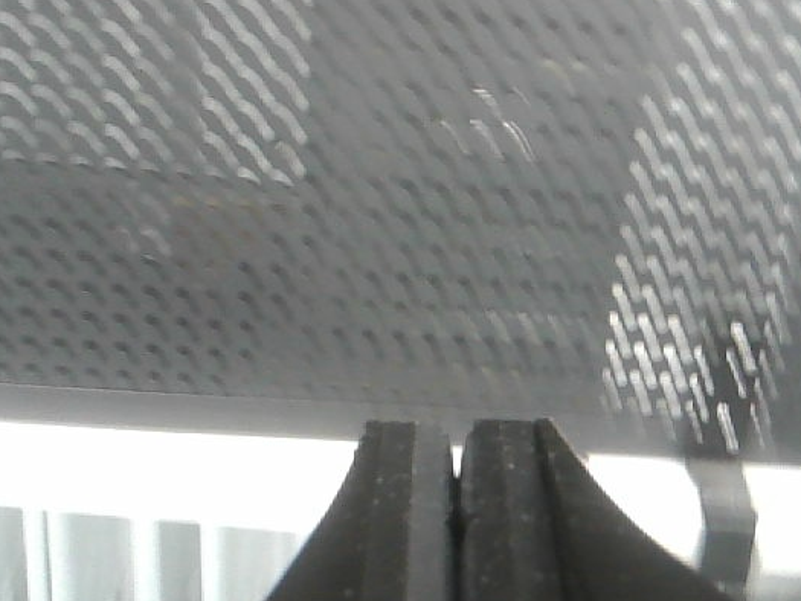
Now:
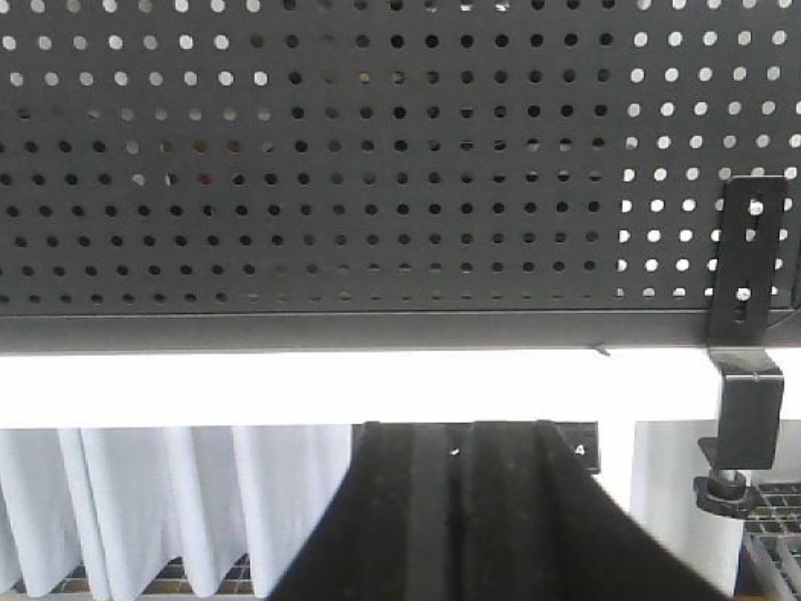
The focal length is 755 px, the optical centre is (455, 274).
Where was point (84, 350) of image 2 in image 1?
[74, 422]
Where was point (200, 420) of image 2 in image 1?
[182, 502]
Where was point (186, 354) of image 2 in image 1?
[175, 433]
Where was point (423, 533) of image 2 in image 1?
on the gripper
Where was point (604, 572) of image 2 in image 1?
on the gripper
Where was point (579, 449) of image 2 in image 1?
hidden
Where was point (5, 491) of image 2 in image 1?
out of view
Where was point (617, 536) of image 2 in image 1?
on the gripper
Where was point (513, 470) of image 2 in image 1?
on the gripper
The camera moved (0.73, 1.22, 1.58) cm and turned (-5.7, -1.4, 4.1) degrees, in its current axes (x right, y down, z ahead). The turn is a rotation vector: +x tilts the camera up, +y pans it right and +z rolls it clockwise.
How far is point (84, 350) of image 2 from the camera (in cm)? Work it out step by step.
In image 1: (74, 422)
Lens distortion: small
Corrected for the turn = (74, 422) rotated by (5.7, 1.4, -4.1) degrees = (111, 369)
Parallax in x = 111 − 84 = 27 px
Pixels from centre = 111 − 455 = -344 px
Depth = (focal length × move right − pixels from centre × move ahead) / parallax = (755 × 0.73 − (-344) × 1.58) / 27 = (551.15 − (-543.52)) / 27 = 1094.67 / 27 = 40.5 cm
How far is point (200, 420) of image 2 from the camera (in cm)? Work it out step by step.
In image 1: (182, 502)
Lens distortion: small
Corrected for the turn = (182, 502) rotated by (5.7, 1.4, -4.1) degrees = (223, 438)
Parallax in x = 223 − 200 = 23 px
Pixels from centre = 223 − 455 = -232 px
Depth = (focal length × move right − pixels from centre × move ahead) / parallax = (755 × 0.73 − (-232) × 1.58) / 23 = (551.15 − (-366.56)) / 23 = 917.71 / 23 = 39.9 cm
